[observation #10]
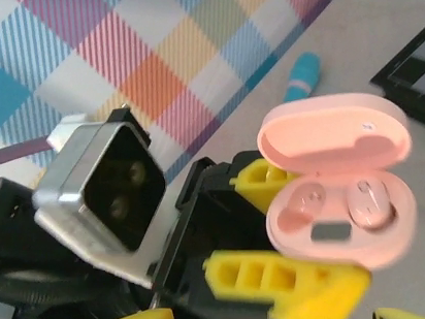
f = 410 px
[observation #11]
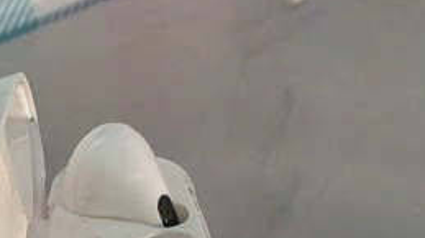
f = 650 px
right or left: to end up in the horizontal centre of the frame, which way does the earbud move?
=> right
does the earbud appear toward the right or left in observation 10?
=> right
